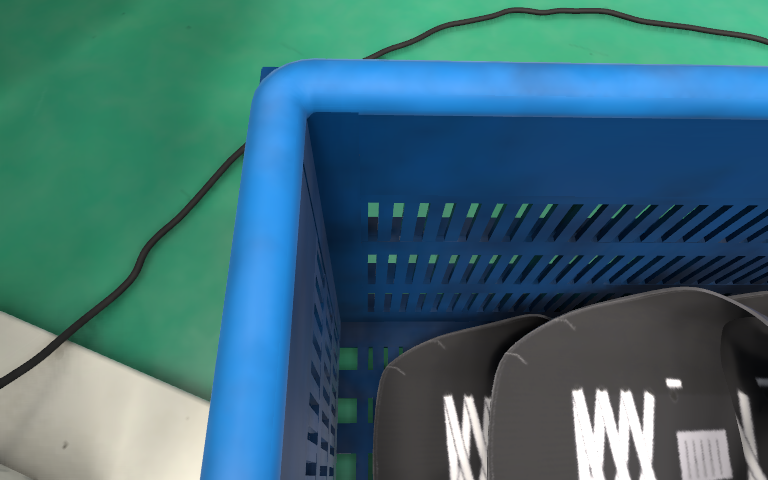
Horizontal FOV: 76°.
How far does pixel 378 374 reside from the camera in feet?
1.452

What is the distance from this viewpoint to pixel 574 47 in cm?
63.4

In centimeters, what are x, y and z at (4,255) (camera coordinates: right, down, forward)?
(-37.4, 1.5, 48.6)

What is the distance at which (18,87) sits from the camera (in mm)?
578

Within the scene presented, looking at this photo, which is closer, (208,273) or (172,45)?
(208,273)

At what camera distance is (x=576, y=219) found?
283 millimetres

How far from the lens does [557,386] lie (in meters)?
0.361

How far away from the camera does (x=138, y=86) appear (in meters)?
0.584

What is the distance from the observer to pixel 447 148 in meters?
0.220

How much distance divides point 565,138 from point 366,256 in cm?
15.5

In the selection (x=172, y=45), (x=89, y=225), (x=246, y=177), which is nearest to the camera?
(x=246, y=177)

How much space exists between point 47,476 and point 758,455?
0.532 m

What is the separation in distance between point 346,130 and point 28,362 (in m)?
0.353

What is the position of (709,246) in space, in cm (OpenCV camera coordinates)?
(21.0, 0.4, 31.8)

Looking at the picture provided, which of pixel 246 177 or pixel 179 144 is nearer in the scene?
pixel 246 177

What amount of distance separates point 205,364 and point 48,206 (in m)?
0.246

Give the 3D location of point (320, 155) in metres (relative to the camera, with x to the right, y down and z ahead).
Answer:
(-0.029, -0.038, 0.223)

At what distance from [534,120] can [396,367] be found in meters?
0.295

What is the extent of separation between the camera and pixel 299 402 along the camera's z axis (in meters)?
0.186

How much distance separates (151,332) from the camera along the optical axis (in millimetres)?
458

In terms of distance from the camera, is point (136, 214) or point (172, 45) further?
point (172, 45)

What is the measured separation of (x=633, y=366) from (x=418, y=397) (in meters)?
0.174

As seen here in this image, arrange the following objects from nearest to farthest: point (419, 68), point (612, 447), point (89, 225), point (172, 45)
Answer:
1. point (419, 68)
2. point (612, 447)
3. point (89, 225)
4. point (172, 45)
